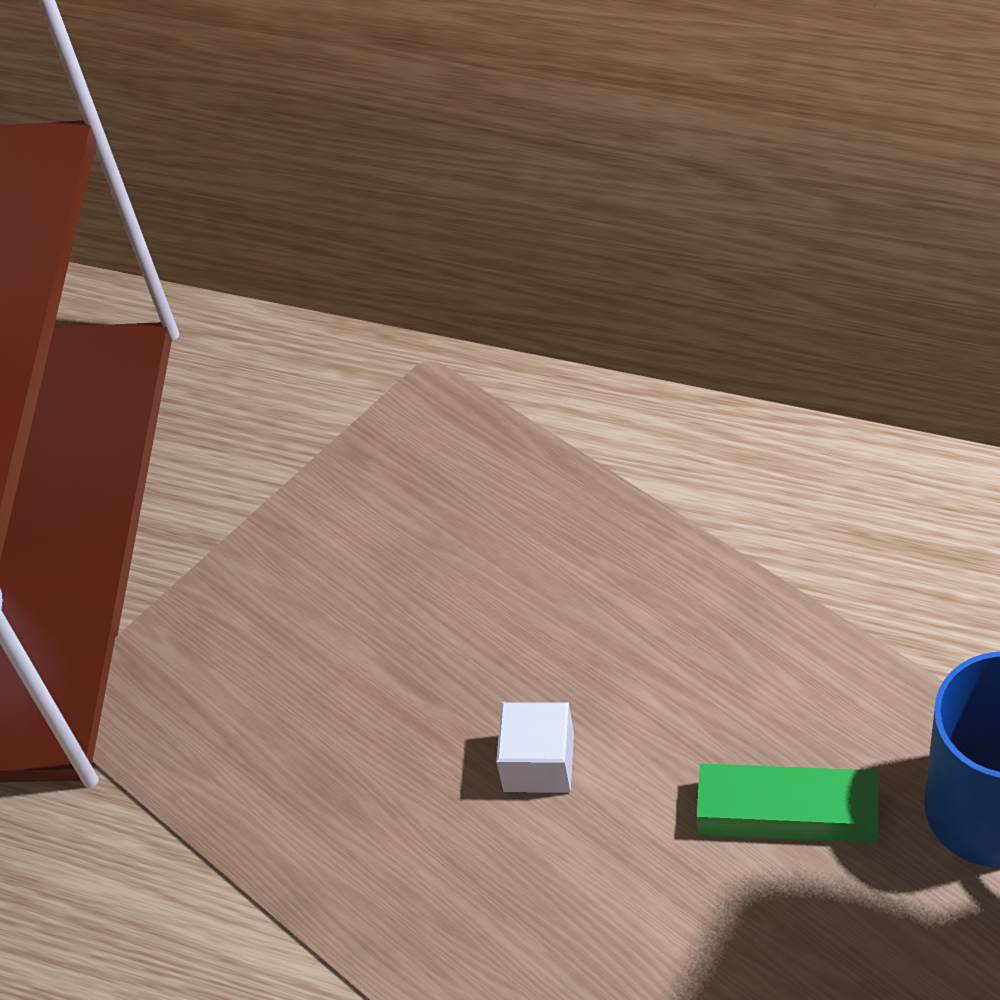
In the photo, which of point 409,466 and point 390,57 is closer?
point 409,466

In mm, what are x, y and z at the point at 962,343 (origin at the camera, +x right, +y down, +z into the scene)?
(328, -111, 1420)

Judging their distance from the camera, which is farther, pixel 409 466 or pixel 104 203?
pixel 104 203

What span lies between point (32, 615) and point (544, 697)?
0.320 metres

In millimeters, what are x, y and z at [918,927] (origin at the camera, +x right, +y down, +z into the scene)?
(219, 224, 1049)

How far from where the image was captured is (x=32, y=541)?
4.121ft

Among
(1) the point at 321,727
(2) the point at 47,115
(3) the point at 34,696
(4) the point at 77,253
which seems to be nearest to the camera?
(3) the point at 34,696

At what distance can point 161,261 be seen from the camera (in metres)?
1.679

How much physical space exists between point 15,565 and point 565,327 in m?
0.504

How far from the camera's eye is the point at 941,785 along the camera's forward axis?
1.034m

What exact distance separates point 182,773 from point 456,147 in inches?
20.51

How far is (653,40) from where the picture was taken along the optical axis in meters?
1.291

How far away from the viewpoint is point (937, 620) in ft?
3.810

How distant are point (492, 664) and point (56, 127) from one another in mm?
416

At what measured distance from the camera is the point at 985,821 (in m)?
1.026

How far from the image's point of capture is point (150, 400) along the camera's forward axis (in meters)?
1.314

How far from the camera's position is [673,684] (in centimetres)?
115.3
